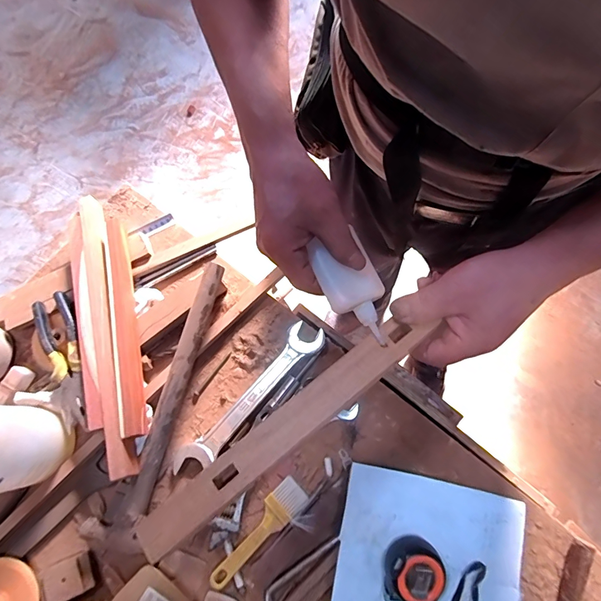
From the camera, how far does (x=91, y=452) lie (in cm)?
49.8

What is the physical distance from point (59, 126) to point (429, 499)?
1777 mm

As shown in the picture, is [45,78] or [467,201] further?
[45,78]

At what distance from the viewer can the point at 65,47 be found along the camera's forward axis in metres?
1.631

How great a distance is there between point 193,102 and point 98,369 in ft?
4.489

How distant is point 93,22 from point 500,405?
2.199m

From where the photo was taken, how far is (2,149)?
1.478 metres

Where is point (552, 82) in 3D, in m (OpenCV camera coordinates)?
(0.144, -0.125, 0.222)

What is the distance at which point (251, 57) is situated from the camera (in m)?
0.306

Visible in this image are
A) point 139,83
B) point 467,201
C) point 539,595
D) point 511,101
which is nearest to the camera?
point 511,101

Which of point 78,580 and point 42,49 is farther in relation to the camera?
point 42,49

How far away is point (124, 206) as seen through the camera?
616 millimetres

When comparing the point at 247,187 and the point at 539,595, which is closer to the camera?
the point at 539,595

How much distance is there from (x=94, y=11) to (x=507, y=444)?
2323 mm

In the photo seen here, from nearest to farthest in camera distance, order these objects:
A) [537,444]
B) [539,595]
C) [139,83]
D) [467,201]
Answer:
[467,201] < [539,595] < [537,444] < [139,83]

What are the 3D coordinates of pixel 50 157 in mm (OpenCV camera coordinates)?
(-957, -547, 1480)

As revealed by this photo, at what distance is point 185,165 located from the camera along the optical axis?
1440mm

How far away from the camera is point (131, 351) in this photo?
50.5 cm

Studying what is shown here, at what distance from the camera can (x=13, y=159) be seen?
1468mm

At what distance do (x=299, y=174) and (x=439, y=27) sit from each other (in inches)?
4.99

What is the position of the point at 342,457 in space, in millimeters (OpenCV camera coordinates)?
(53, 199, 489)

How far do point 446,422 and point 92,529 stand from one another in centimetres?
48.8

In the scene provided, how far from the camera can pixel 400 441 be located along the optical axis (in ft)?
1.613
